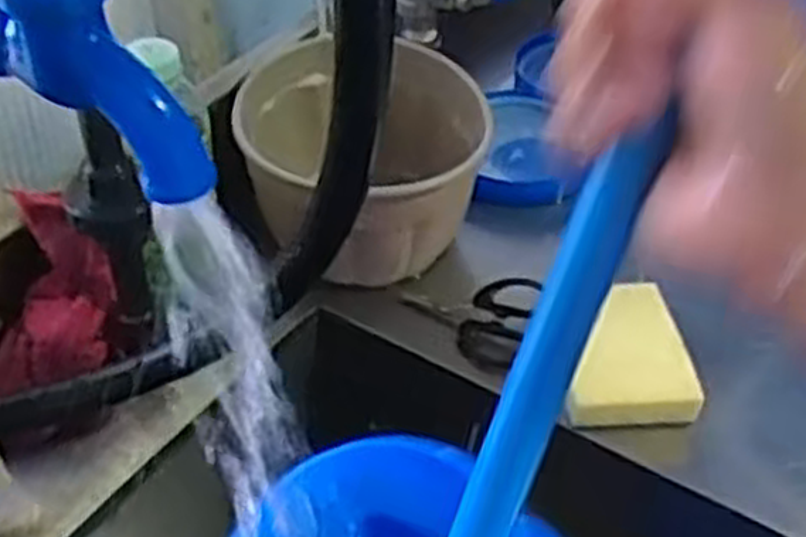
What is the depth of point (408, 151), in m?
0.69
